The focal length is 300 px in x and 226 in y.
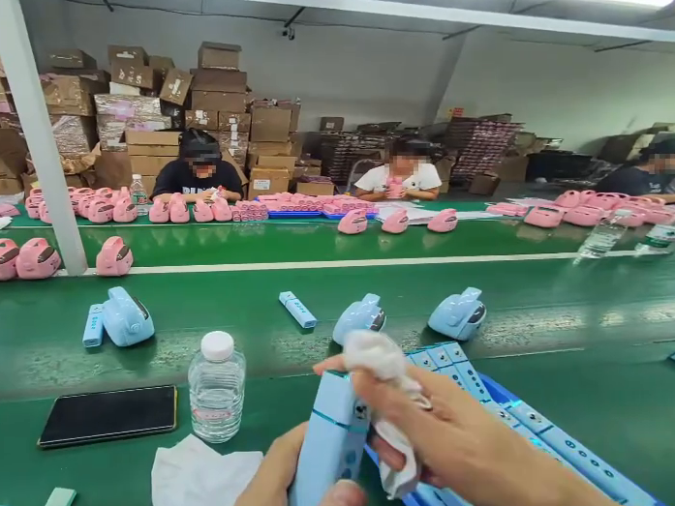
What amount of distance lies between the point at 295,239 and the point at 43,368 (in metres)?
1.150

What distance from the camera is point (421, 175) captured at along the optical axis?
6.599 ft

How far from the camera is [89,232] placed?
1.009 meters

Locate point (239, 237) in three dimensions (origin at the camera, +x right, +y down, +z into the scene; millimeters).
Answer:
(-435, -91, 1299)

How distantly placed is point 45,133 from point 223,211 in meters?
0.742

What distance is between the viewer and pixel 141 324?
47.0cm

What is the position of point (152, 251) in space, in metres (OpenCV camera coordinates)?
(-0.835, -0.001, 1.206)

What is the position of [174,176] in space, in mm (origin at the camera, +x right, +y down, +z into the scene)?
(-812, -517, 1335)

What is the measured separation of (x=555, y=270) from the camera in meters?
1.516

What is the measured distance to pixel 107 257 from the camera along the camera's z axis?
2.022ft

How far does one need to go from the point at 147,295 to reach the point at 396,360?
2.261 feet

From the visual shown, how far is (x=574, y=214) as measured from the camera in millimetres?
2012

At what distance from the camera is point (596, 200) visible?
95.09 inches

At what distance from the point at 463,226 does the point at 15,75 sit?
67.83 inches

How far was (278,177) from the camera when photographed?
3.475 m

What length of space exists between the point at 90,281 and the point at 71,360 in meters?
0.334

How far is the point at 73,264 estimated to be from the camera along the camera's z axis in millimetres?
597

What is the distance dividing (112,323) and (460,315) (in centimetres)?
65.2
